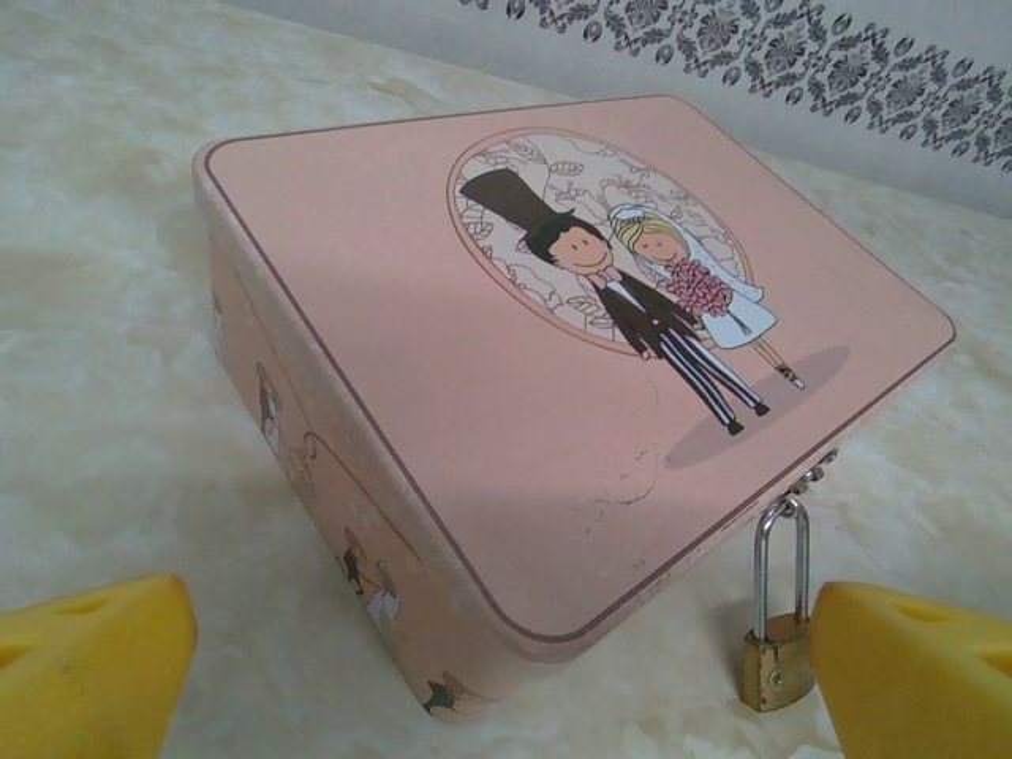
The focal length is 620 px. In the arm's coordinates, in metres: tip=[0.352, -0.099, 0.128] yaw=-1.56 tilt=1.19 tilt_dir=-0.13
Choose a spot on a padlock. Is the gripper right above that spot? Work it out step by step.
Padlock: pixel (777, 661)
Where the gripper would land: (368, 755)
Offset right in the picture ≈ 0.129 m
Offset up in the picture ≈ 0.031 m
Picture right, in the arm's axes = (cos(yaw), sin(yaw)) = (cos(-1.56), sin(-1.56)) = (0.011, -1.000)
Picture up, in the arm's axes = (-sin(yaw), cos(yaw)) = (1.000, 0.011)
Move = offset right * picture right + offset up * picture up = 0.129 * (0.011, -1.000) + 0.031 * (1.000, 0.011) = (0.032, -0.129) m
Target = tip + move = (0.352, -0.099) + (0.032, -0.129) = (0.384, -0.228) m
Length of the move = sqrt(0.032^2 + (-0.129)^2) = 0.133 m
Lined up (within 0.02 m)? 0.133 >= 0.02, so no
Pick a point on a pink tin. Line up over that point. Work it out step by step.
Pink tin: pixel (554, 362)
Where the gripper would land: (368, 755)
Offset right in the picture ≈ 0.025 m
Offset up in the picture ≈ 0.083 m
Picture right, in the arm's axes = (cos(yaw), sin(yaw)) = (cos(-1.56), sin(-1.56)) = (0.011, -1.000)
Picture up, in the arm's axes = (-sin(yaw), cos(yaw)) = (1.000, 0.011)
Move = offset right * picture right + offset up * picture up = 0.025 * (0.011, -1.000) + 0.083 * (1.000, 0.011) = (0.083, -0.024) m
Target = tip + move = (0.352, -0.099) + (0.083, -0.024) = (0.435, -0.123) m
Length of the move = sqrt(0.083^2 + (-0.024)^2) = 0.086 m
Lined up to begin with (within 0.02 m)? 0.086 >= 0.02, so no
